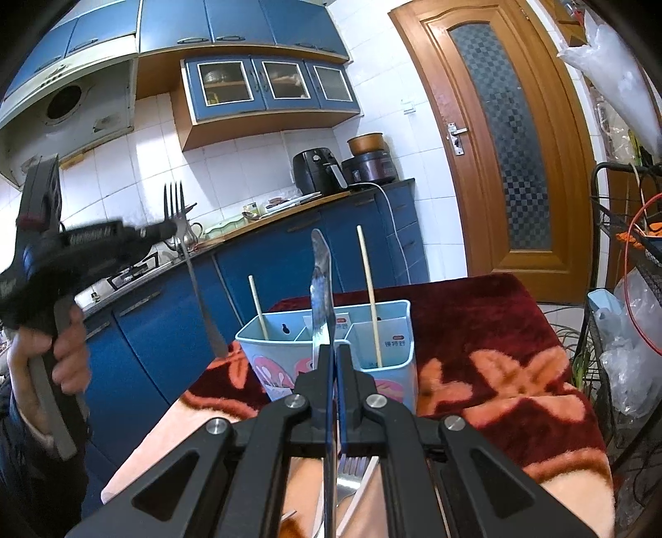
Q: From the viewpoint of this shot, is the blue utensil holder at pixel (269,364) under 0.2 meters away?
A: nope
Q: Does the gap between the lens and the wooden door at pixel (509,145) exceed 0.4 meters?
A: yep
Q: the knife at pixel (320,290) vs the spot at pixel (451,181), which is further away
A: The spot at pixel (451,181) is the more distant one.
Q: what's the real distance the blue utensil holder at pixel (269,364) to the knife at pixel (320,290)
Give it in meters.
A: About 0.162 meters, straight-line.
